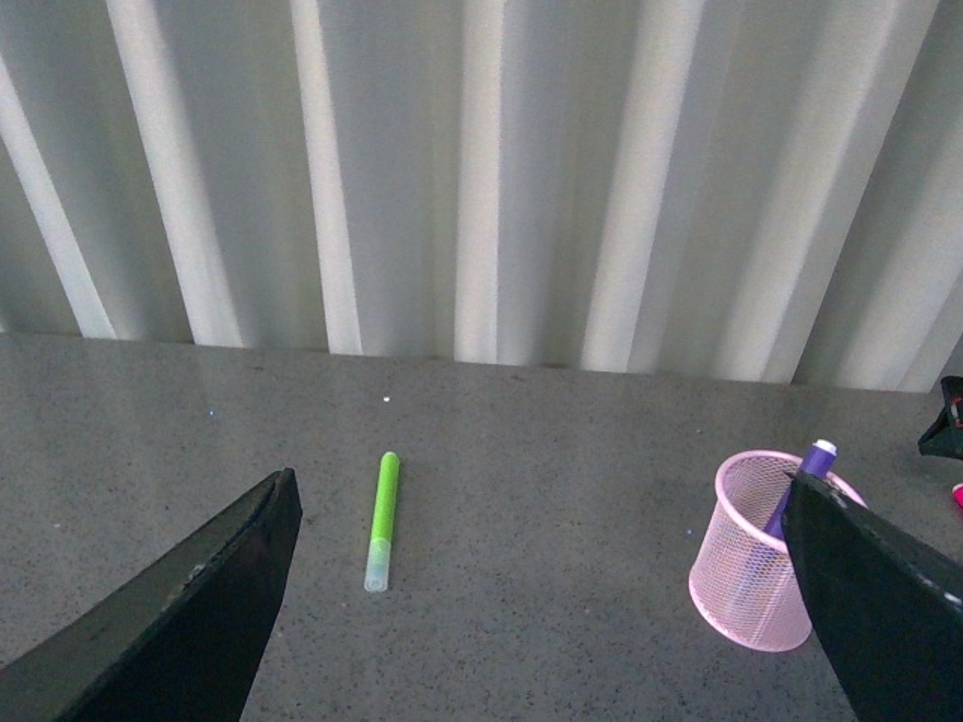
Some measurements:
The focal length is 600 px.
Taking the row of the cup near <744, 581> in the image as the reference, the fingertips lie above it.
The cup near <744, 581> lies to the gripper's right.
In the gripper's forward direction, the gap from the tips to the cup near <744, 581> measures 17.3 centimetres.
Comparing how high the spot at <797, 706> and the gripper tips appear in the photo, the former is lower.
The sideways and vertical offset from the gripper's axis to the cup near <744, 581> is 15.2 centimetres right and 22.5 centimetres down.
